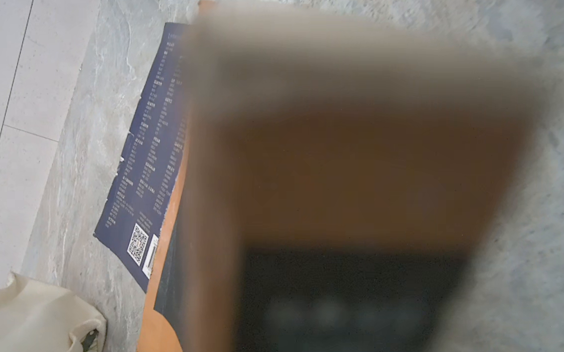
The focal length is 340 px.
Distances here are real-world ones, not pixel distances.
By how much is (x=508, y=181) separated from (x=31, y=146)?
2.062 feet

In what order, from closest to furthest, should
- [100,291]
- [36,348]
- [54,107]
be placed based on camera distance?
[36,348] → [100,291] → [54,107]

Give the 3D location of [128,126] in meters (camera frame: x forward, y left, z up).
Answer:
(0.327, 0.154, 0.045)

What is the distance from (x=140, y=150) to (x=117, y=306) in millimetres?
129

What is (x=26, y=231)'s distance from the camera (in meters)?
0.551

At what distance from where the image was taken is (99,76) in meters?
0.416

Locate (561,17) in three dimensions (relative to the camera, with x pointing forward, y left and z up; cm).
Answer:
(12.0, -8.7, 4.6)

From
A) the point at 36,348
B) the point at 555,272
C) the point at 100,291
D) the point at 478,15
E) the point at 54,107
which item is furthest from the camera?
the point at 54,107

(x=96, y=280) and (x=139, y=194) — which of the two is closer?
(x=139, y=194)

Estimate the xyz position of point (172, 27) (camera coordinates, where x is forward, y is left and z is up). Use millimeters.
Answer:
(293, 95, 117)

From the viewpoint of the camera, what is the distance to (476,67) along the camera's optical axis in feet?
0.423

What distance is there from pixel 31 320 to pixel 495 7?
34.9 cm

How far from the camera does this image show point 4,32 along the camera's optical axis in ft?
1.499

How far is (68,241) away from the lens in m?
0.388

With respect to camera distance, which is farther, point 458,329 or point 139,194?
point 139,194

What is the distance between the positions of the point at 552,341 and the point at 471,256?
0.030m

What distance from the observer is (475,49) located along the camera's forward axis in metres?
0.134

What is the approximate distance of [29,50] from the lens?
1.572 ft

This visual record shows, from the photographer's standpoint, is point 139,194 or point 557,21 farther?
point 139,194

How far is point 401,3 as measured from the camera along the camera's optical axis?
0.159 m

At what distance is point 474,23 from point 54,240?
49.8 centimetres

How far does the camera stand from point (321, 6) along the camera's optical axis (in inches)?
7.43

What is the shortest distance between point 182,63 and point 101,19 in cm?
27.3
